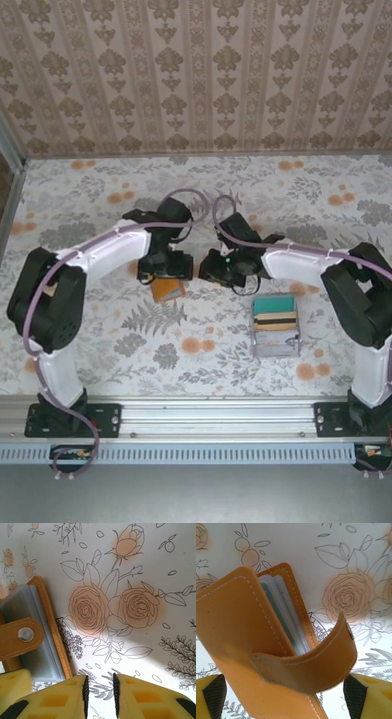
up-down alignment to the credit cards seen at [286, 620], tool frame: up 2.6 cm
